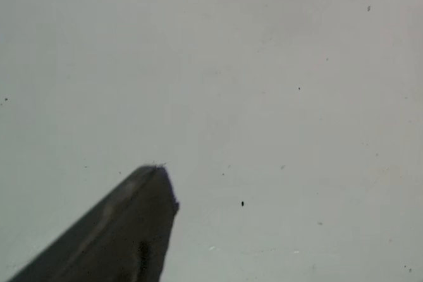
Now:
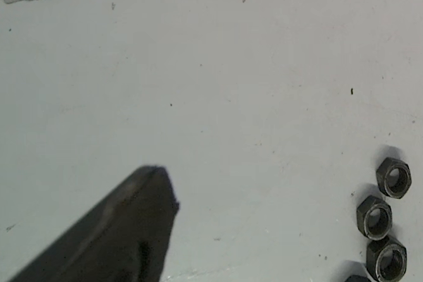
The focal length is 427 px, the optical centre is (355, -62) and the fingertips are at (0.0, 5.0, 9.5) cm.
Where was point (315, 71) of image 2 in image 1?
[420, 87]
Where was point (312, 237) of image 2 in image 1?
[400, 246]
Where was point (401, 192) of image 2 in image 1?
out of view
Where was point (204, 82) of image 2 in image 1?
[325, 75]
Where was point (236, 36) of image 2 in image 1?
[357, 40]
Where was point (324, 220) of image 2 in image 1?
[413, 233]
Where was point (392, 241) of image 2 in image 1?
out of view
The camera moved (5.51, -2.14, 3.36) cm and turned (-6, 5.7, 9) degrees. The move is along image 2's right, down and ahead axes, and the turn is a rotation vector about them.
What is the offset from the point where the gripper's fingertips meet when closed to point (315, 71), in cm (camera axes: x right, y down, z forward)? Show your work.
Match in image 1: (420, 87)
Lens distortion: small
Corrected for the turn = (420, 87) rotated by (6, -5.7, -9) degrees = (394, 29)
Parallax in x = 394 - 315 = 79 px
Pixels from centre = 394 - 355 = 39 px
Depth = (focal length · move right - pixels from centre · move ahead) / parallax = (427 · 5.51 - 39 · 3.36) / 79 = (2352.77 - 131.04) / 79 = 2221.73 / 79 = 28.1 cm
Right of the camera ≈ -2.6 cm
Down from the camera ≈ 8.2 cm
From the fingertips = (right, down, depth) - fingertips = (-2.6, 8.2, 28.1) - (0.0, 5.0, 9.5) = (-2.6, 3.2, 18.6) cm
Would the fingertips close on that exact spot? no
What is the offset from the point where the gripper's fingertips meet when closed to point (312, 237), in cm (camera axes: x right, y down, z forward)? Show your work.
Match in image 1: (400, 246)
Lens distortion: small
Corrected for the turn = (400, 246) rotated by (6, -5.7, -9) degrees = (397, 173)
Parallax in x = 397 - 312 = 85 px
Pixels from centre = 397 - 355 = 42 px
Depth = (focal length · move right - pixels from centre · move ahead) / parallax = (427 · 5.51 - 42 · 3.36) / 85 = (2352.77 - 141.12) / 85 = 2211.65 / 85 = 26.0 cm
Right of the camera ≈ -2.6 cm
Down from the camera ≈ 17.1 cm
From the fingertips = (right, down, depth) - fingertips = (-2.6, 17.1, 26.0) - (0.0, 5.0, 9.5) = (-2.6, 12.1, 16.5) cm
Would the fingertips close on that exact spot? no
